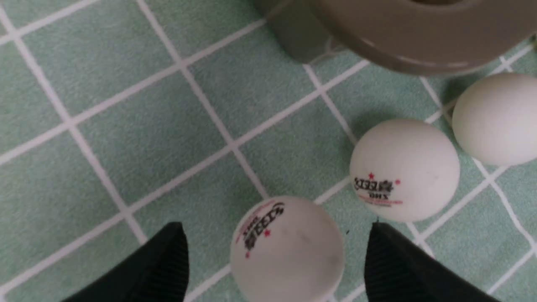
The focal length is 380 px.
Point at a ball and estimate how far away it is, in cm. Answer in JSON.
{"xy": [405, 166], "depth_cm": 13.4}
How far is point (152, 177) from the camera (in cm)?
14.8
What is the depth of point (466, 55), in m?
0.08
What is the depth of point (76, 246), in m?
0.14
